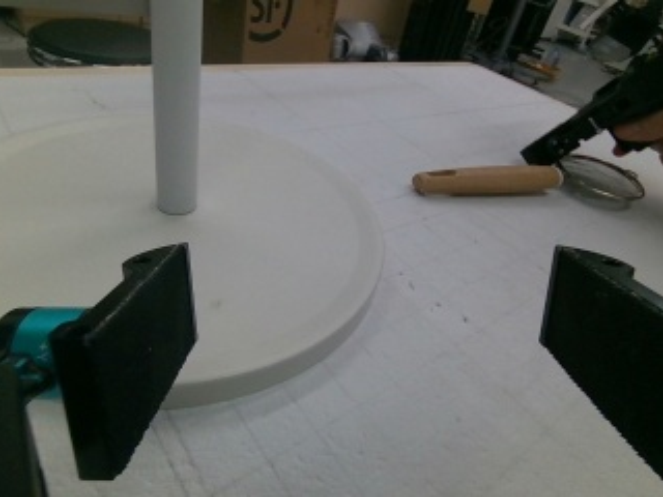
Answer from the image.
Q1. What's the depth to the pole @ x=175, y=102? Answer in mm.
A1. 185

Q2. please estimate depth for the strainer @ x=601, y=179
Answer in mm.
A2. 399

Q3. Where along the depth axis is the spot at pixel x=519, y=317, counting from the camera? Answer in mm.
A3. 230

Q4. how far is the strainer @ x=601, y=179 from the pole @ x=175, y=102 in real life
Answer in mm.
A4. 372

Q5. Give an estimate of the distance between the spot at pixel x=102, y=473 and the spot at pixel x=48, y=452. Answer in mm.
A5. 71

